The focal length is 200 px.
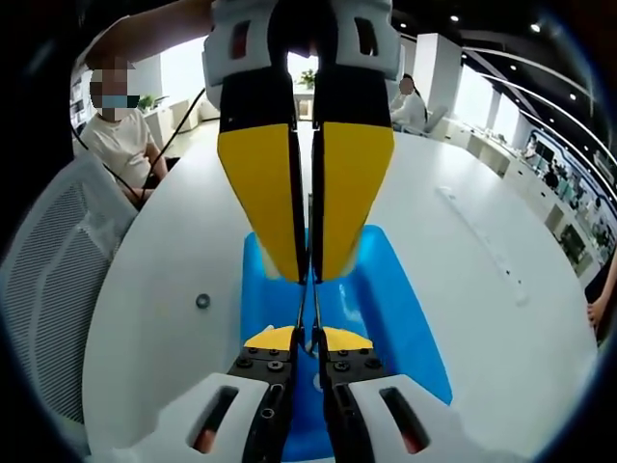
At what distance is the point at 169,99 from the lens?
274.4 centimetres

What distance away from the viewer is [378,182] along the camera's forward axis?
0.175 ft

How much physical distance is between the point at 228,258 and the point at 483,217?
1.532 ft

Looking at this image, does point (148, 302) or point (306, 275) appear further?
point (148, 302)

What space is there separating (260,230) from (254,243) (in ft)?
0.352

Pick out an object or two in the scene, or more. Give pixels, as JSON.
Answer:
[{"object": "thin tweezers", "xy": [316, 305]}]

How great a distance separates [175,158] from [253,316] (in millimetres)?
1052

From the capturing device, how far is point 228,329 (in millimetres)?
154

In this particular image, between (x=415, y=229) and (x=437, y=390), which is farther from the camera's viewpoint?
(x=415, y=229)

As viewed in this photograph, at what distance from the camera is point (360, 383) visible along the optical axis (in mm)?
57

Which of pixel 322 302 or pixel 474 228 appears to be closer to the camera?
pixel 322 302

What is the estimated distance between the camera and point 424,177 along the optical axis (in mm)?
401

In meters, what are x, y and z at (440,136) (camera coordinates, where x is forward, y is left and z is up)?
(2.837, -2.354, 1.812)

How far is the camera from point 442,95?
8.610 feet

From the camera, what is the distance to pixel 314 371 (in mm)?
132

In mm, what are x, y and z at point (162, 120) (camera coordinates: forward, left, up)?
(2150, 2288, 1796)

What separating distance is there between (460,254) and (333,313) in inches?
8.25

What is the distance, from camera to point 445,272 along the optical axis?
0.692ft
